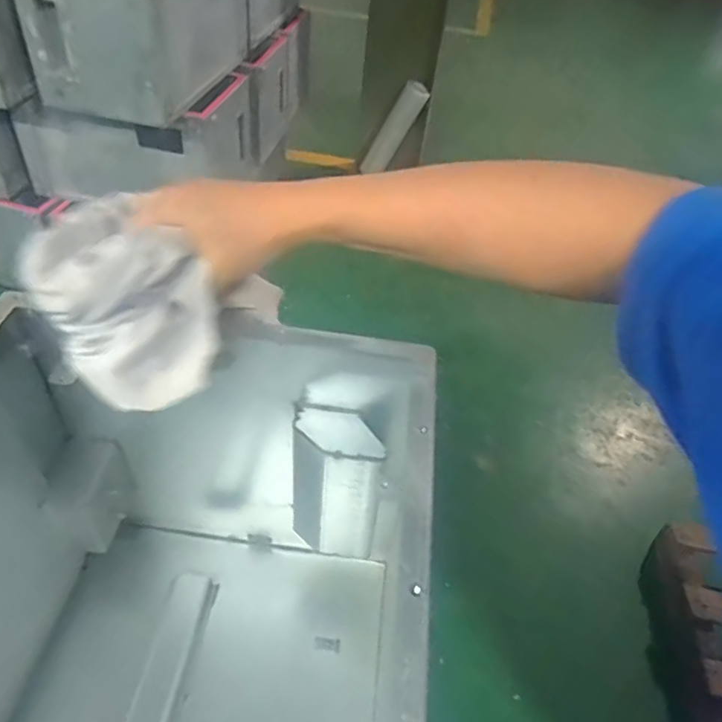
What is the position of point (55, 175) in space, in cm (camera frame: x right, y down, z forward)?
(-82.0, -49.8, 153.6)

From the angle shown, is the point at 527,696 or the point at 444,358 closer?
the point at 527,696

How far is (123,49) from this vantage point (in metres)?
1.210

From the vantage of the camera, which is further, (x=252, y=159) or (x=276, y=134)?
(x=276, y=134)

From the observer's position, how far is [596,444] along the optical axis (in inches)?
61.64

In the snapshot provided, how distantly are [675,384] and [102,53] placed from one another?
137.1cm

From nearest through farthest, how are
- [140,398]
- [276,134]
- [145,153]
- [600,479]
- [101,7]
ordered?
[140,398]
[101,7]
[145,153]
[600,479]
[276,134]

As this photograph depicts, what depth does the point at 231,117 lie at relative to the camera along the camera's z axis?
5.157 ft

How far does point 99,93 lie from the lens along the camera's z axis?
1.291m

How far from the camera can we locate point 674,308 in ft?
0.811

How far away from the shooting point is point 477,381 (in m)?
1.604

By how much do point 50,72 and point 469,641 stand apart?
5.078 feet

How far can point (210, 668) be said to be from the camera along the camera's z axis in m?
0.530

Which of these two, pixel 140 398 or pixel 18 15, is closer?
pixel 140 398

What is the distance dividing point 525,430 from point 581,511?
269mm

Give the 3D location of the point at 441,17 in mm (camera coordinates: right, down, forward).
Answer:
(296, -1269, 2099)

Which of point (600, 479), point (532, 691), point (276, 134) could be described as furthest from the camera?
point (276, 134)

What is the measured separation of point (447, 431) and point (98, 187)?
3.834ft

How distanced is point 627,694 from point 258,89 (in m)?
1.801

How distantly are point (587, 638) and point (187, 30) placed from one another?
1663 millimetres

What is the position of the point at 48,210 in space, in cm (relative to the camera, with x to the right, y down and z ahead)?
(-85.1, -41.0, 156.5)

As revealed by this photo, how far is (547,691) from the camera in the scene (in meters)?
1.271

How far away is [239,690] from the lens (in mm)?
521
